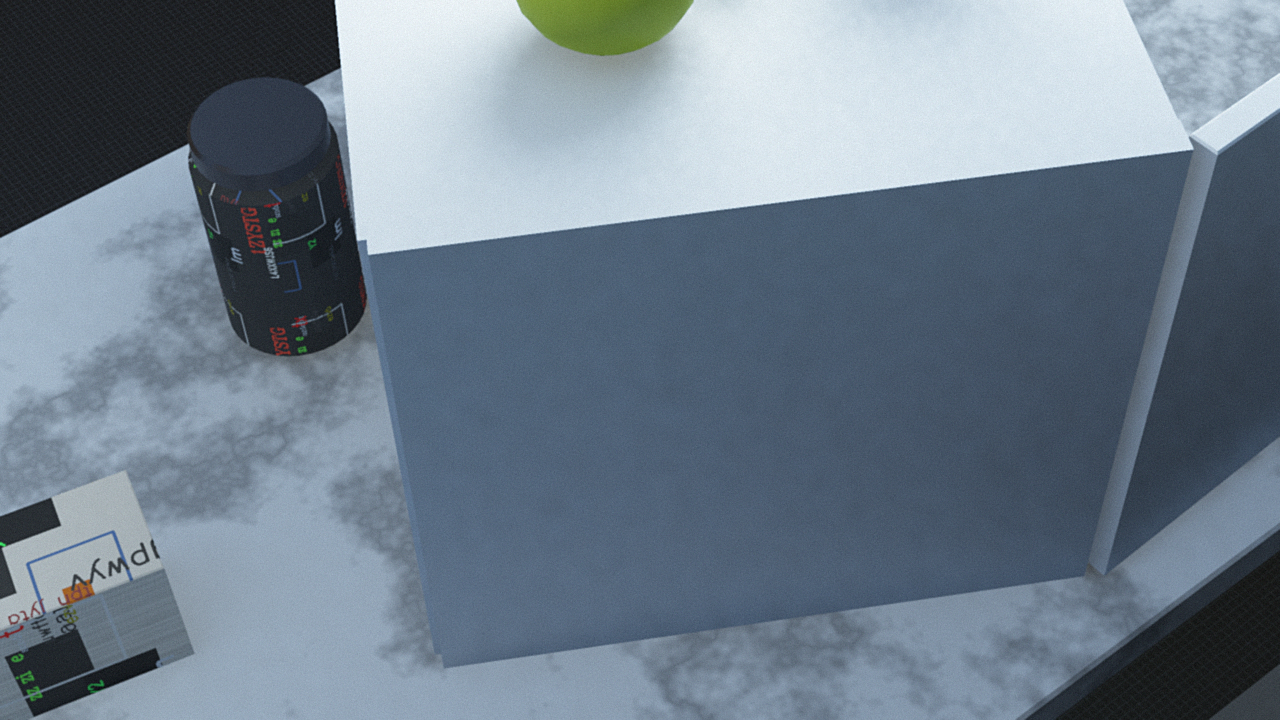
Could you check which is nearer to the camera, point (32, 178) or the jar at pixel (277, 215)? The jar at pixel (277, 215).
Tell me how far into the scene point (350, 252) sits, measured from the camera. 107.9 cm.
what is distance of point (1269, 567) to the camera 213.0 cm.
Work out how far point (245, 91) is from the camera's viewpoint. 103.5 cm.
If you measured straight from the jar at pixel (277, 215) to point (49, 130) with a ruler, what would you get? 167.6 cm.
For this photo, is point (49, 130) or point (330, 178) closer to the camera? Point (330, 178).
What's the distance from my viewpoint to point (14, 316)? 113.1 cm.
